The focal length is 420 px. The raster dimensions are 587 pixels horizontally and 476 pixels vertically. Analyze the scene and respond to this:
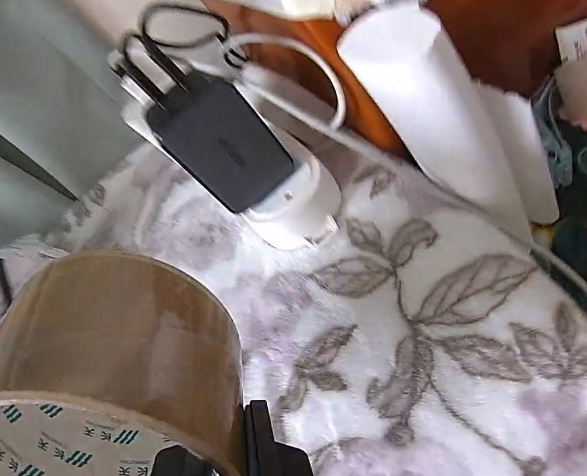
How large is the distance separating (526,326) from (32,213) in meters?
0.399

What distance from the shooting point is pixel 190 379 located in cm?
8.8

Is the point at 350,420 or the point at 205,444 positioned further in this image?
the point at 350,420

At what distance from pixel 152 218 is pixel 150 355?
0.214 metres

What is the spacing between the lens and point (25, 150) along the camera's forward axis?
30.4cm

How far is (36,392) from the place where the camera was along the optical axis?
0.217 feet

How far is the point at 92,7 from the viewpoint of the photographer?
0.298 meters

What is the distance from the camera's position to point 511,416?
4.94 inches

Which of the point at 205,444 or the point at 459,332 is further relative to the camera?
the point at 459,332

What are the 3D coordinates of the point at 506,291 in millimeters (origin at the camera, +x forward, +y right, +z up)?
(150, 86, -18)

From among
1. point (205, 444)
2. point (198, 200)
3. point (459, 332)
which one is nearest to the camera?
point (205, 444)

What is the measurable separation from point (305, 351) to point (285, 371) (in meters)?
0.012

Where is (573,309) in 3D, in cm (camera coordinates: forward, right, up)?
(13.3, 11.0, -2.3)

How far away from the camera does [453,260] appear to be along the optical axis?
6.60 inches

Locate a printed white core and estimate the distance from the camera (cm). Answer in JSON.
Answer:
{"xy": [65, 457], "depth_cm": 10.6}

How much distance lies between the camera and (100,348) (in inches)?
3.16

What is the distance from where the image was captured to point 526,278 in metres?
0.149

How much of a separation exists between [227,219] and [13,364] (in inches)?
6.97
